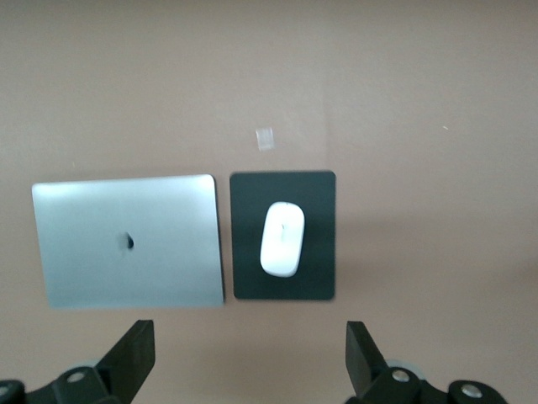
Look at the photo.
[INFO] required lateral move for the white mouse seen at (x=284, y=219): Right
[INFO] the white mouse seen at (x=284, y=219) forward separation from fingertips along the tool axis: 34 centimeters
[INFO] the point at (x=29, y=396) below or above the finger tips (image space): Below
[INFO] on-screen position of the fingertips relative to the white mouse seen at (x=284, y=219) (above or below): Below
